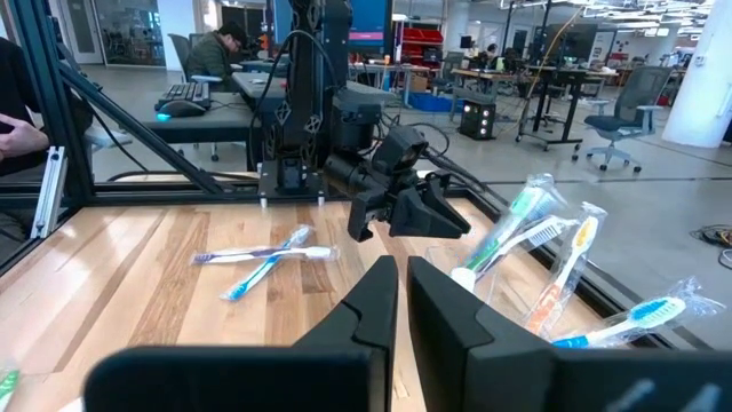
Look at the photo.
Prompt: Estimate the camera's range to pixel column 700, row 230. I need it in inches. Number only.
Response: 110.6

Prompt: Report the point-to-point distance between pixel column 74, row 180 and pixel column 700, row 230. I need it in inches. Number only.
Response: 147.8

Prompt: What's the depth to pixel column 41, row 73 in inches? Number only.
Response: 21.7

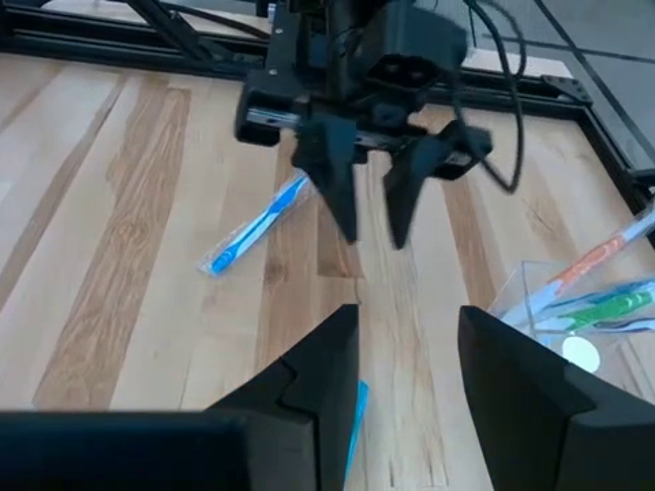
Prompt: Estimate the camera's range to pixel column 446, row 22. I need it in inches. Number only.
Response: 10.2

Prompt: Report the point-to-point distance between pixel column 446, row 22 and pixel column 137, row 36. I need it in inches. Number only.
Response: 17.2

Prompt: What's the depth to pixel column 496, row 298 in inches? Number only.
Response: 14.9

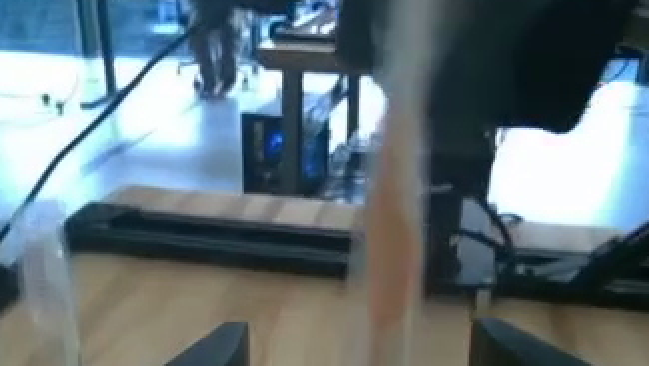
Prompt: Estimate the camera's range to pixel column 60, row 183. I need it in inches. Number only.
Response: 121.0

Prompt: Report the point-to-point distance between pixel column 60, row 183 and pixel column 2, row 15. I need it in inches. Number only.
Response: 100.3

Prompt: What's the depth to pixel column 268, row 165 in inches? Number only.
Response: 98.1

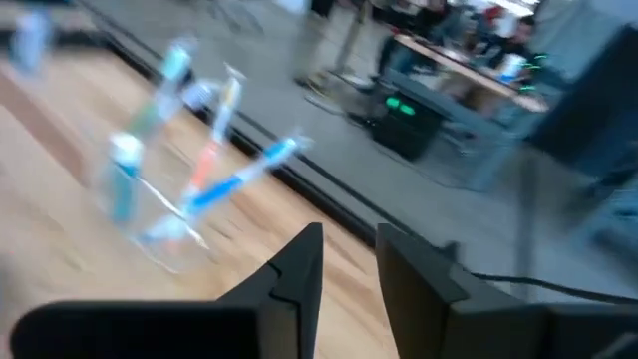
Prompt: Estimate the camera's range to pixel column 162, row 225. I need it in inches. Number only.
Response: 12.7

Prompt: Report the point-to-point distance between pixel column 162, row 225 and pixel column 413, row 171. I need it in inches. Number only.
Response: 103.0

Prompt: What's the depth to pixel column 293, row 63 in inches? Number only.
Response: 154.5

